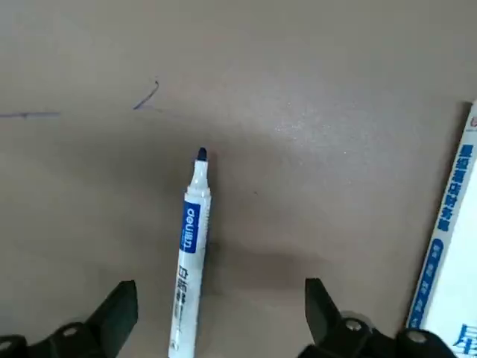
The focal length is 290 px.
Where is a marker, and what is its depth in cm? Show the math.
Location: (197, 198)
Edges: (179, 252), (204, 254)
Span in the image = sqrt((204 - 179)^2 + (254 - 252)^2) = 25 px
Actual span ≈ 1.4 cm
Depth = focal length * actual span / span in the image = 290 * 1.4 / 25 = 16.2 cm
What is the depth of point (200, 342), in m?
0.18
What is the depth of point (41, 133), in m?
0.17
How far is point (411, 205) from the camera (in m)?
0.17
